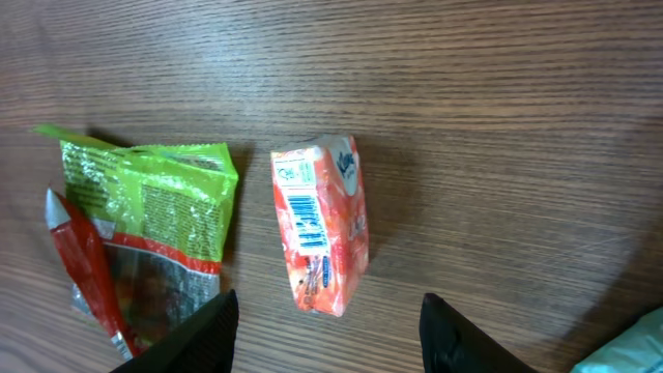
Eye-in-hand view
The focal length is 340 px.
Thinking about the green packet at (152, 191), would the red packet at (316, 170) need to go farther away from the camera or closer to the camera to end up in the same spot? Answer: Farther
Going by the photo, to move the green packet at (152, 191) to where the red packet at (316, 170) is, would you go right or left? Answer: Right
